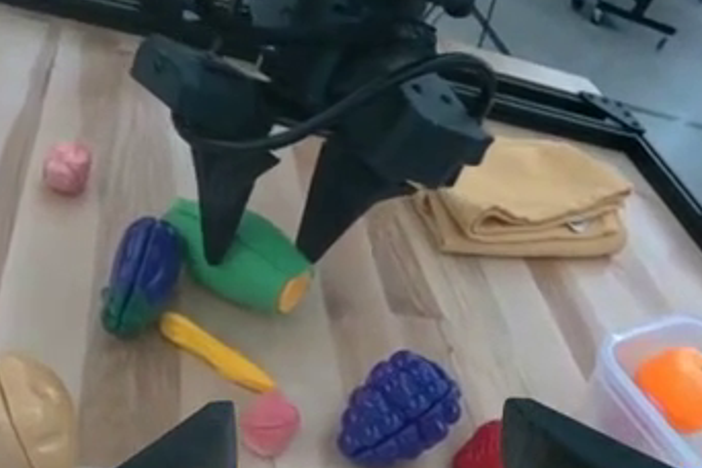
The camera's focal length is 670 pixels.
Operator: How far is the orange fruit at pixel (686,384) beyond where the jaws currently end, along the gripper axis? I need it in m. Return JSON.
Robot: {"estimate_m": 0.256}
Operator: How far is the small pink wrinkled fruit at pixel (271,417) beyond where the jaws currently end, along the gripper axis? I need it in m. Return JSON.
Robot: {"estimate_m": 0.178}
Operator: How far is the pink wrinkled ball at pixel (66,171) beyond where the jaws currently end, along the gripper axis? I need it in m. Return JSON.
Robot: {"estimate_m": 0.294}
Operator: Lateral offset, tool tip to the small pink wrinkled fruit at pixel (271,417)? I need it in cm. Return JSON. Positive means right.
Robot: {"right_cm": -2.8}
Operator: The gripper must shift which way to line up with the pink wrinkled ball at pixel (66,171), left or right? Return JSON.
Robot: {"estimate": "left"}
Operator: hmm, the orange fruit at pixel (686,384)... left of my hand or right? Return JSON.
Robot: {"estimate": "right"}
